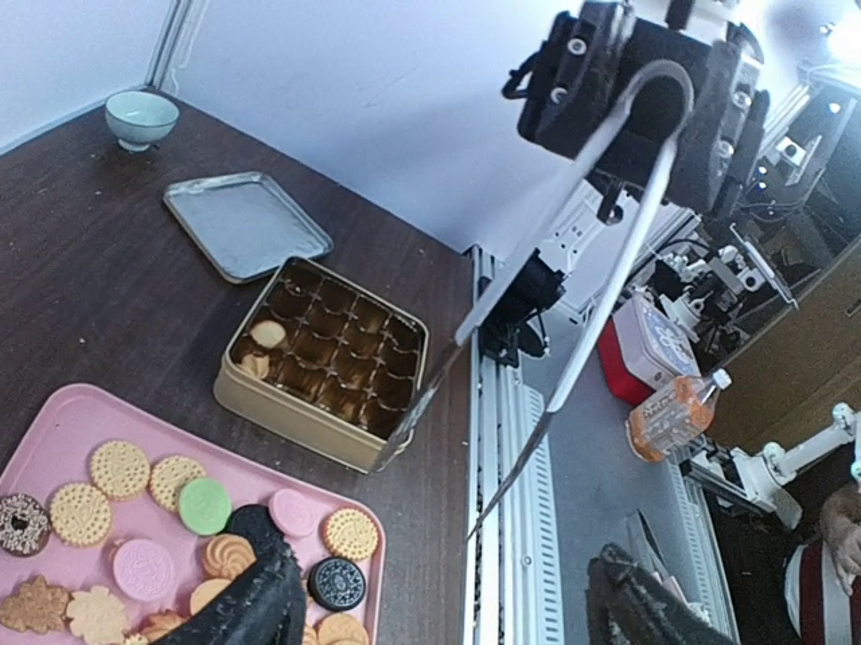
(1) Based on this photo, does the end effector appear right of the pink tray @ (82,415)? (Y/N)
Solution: Y
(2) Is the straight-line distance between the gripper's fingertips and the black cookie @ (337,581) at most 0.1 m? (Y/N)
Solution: N
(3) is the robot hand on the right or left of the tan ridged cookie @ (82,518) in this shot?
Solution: right
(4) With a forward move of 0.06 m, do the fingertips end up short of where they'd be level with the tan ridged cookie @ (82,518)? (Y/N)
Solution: Y
